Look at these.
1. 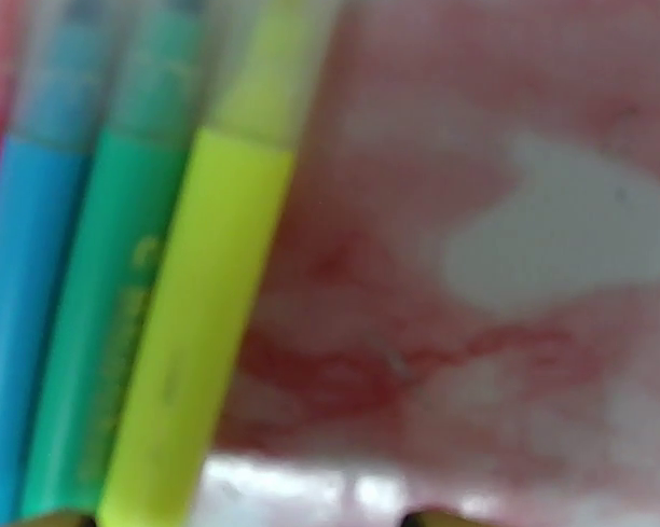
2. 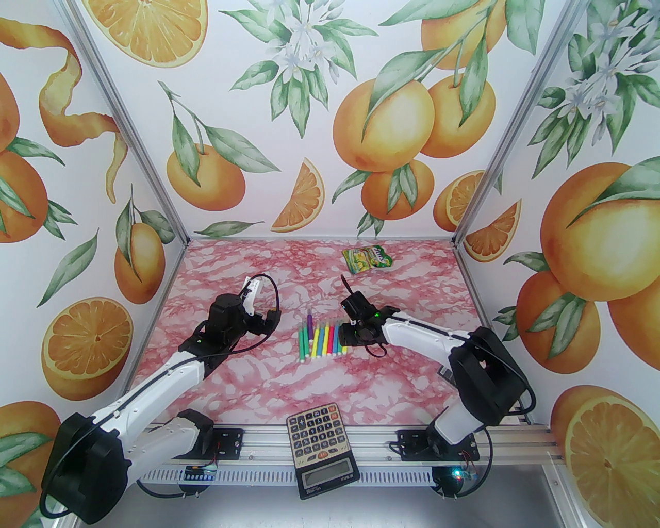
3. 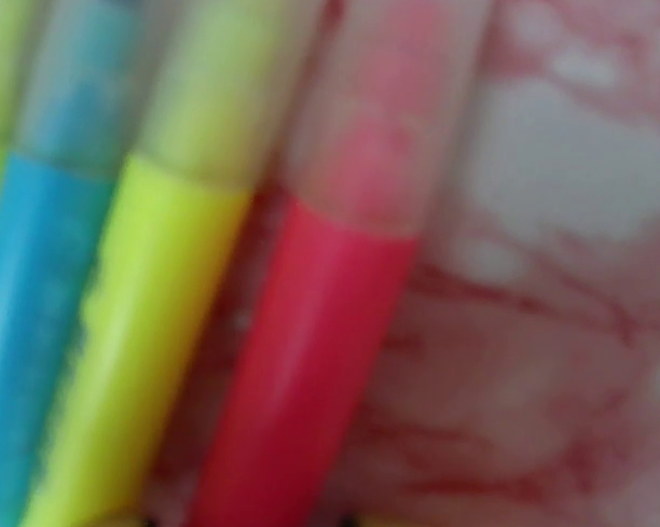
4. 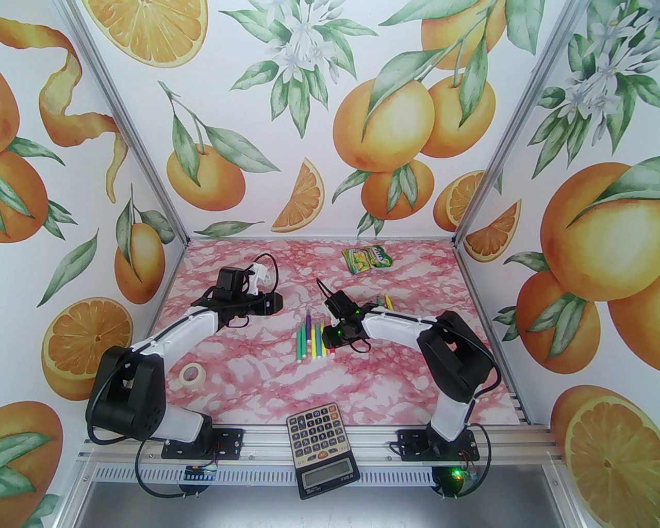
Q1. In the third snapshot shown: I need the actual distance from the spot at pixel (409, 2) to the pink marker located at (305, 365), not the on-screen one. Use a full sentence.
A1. The distance separating the spot at pixel (409, 2) and the pink marker located at (305, 365) is roughly 4.2 centimetres.

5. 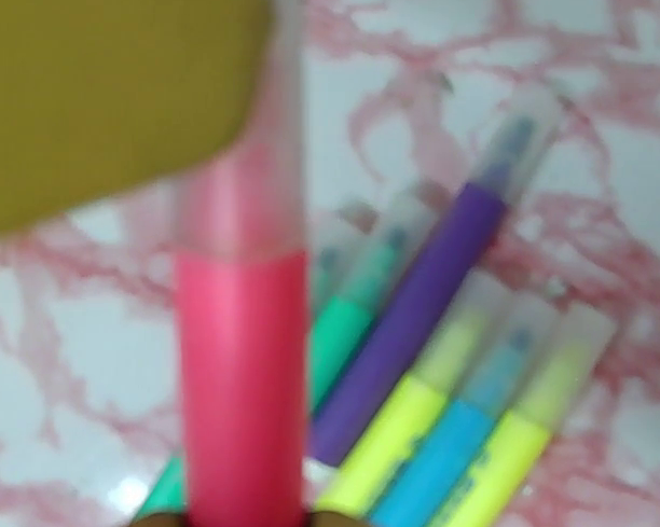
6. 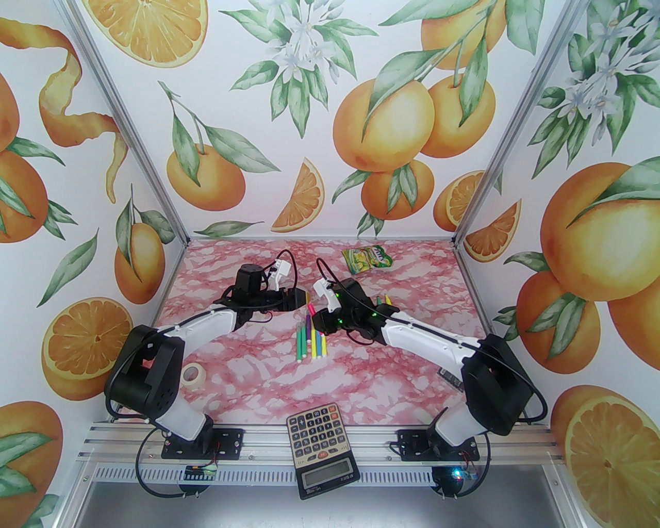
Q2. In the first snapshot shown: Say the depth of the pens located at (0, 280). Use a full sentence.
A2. The camera sees the pens located at (0, 280) at a depth of 10.6 centimetres.

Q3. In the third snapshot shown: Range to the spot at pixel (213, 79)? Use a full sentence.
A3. Seen from the camera, the spot at pixel (213, 79) lies at a depth of 7.6 centimetres.

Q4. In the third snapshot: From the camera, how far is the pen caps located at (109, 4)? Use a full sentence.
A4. Looking through the camera, the pen caps located at (109, 4) are about 7.5 centimetres away.

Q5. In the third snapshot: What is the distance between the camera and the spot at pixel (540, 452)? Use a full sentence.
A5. The distance from the camera to the spot at pixel (540, 452) is 9.2 centimetres.

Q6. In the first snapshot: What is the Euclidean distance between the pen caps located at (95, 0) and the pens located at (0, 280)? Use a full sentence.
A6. From the pen caps located at (95, 0) to the pens located at (0, 280) it is 4.7 centimetres.

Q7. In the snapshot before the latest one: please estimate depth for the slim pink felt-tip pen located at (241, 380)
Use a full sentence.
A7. The camera is separated from the slim pink felt-tip pen located at (241, 380) by 7.4 centimetres.

